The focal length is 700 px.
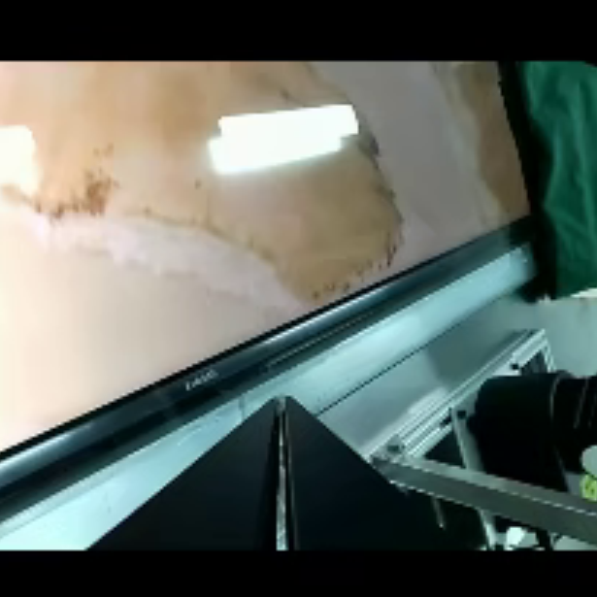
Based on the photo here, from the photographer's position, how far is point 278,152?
1.754ft

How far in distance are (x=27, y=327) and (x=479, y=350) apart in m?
0.485

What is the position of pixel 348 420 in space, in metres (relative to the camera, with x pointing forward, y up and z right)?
(0.538, -0.094, 0.038)

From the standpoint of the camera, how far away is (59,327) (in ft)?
1.229

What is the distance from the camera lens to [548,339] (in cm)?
85.1

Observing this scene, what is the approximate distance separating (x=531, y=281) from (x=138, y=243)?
557mm

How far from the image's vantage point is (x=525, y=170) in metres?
0.858

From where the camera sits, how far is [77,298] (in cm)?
38.6

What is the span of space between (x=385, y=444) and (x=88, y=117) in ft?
1.070

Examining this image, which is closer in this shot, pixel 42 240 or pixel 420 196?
pixel 42 240

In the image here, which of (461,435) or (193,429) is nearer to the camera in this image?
(193,429)

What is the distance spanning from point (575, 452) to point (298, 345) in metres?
0.260

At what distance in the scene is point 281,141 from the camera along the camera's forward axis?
53.8cm

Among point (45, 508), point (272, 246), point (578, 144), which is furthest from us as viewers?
point (578, 144)

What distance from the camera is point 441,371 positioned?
0.655 meters

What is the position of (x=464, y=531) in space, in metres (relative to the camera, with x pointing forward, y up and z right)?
(0.618, -0.206, 0.147)

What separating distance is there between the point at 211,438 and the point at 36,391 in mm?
115

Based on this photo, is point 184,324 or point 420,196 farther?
point 420,196

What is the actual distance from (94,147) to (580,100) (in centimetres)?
65.6

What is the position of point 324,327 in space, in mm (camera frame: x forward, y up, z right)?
(557, -23, 21)

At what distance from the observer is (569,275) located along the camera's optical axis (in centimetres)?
84.9

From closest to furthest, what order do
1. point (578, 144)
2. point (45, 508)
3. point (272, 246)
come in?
1. point (45, 508)
2. point (272, 246)
3. point (578, 144)

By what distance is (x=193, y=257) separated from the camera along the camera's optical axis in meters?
0.456
